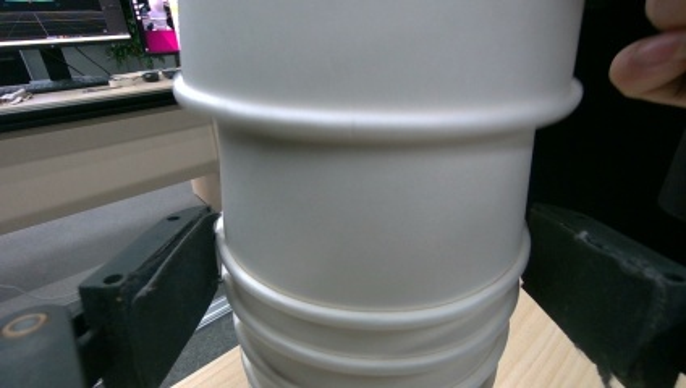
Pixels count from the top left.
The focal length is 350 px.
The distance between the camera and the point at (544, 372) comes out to 0.348 m.
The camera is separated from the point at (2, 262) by 1.696 m.
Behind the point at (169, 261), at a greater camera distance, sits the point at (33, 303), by 1.373 m.
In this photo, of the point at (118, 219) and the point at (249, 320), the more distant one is the point at (118, 219).
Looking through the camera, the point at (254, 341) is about 0.075 m away.
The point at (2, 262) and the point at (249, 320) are 2.325 m apart.
